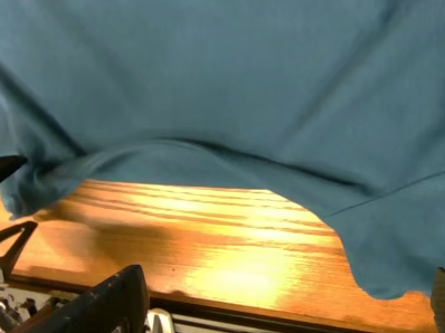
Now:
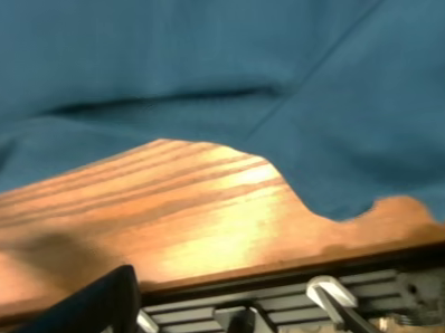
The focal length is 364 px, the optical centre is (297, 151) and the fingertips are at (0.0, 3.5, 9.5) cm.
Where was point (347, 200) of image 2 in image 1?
[389, 284]
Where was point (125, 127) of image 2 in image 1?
[248, 174]
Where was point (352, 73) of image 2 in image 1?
[427, 200]
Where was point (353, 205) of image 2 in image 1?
[392, 290]
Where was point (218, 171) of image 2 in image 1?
[293, 227]
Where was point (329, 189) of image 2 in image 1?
[378, 271]
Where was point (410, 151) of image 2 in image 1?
out of view
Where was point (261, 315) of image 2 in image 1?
out of view
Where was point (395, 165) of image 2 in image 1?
[433, 272]
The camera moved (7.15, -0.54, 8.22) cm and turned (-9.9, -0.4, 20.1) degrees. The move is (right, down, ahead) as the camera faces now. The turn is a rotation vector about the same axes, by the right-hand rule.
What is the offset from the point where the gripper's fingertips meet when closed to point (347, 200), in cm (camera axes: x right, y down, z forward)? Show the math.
Match in image 1: (389, 284)
Lens distortion: small
Without the rotation = (389, 284) rotated by (9.9, 0.4, -20.1) degrees = (416, 180)
Disparity in x = 416 - 347 = 69 px
Pixels from centre = 416 - 297 = 119 px
Depth = (focal length * move right - pixels from centre * move ahead) / disparity = (364 * 7.15 - 119 * 8.22) / 69 = (2602.6 - 978.18) / 69 = 1624.42 / 69 = 23.5 cm
Right of the camera = (x - centre x) * depth / focal length = (347 - 297) * 23.5 / 364 = 3.2 cm
Down from the camera = (y - centre y) * depth / focal length = (200 - 151) * 23.5 / 364 = 3.2 cm
Offset = (right, down, depth) - fingertips = (3.2, 3.2, 23.5) - (0.0, 3.5, 9.5) = (3.2, -0.3, 14.0) cm
Between the fingers? no
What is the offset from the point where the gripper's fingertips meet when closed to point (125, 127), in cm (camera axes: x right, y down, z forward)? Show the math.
Match in image 1: (248, 174)
Lens distortion: small
Without the rotation = (248, 174) rotated by (9.9, 0.4, -20.1) degrees = (250, 127)
Disparity in x = 250 - 125 = 125 px
Pixels from centre = 250 - 297 = -47 px
Depth = (focal length * move right - pixels from centre * move ahead) / disparity = (364 * 7.15 - (-47) * 8.22) / 125 = (2602.6 - (-386.34)) / 125 = 2988.94 / 125 = 23.9 cm
Right of the camera = (x - centre x) * depth / focal length = (125 - 297) * 23.9 / 364 = -11.3 cm
Down from the camera = (y - centre y) * depth / focal length = (127 - 151) * 23.9 / 364 = -1.6 cm
Offset = (right, down, depth) - fingertips = (-11.3, -1.6, 23.9) - (0.0, 3.5, 9.5) = (-11.3, -5.1, 14.4) cm
Between the fingers? no
